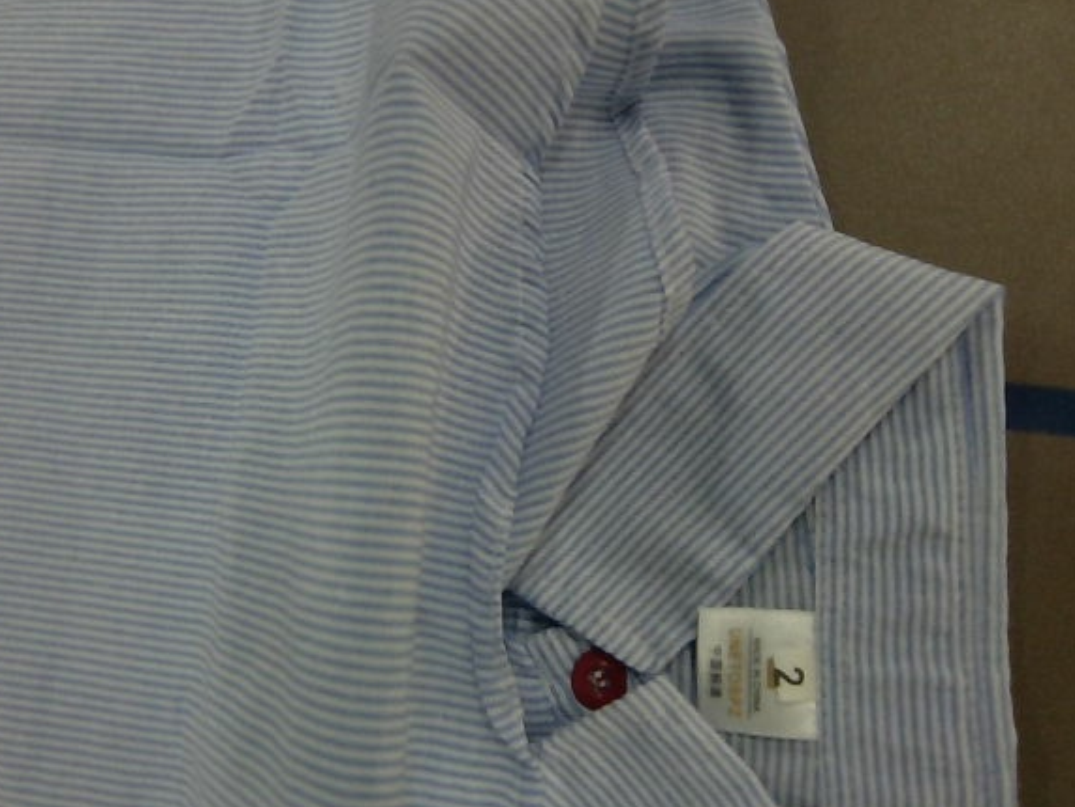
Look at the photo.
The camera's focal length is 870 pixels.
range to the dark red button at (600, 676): 186 millimeters
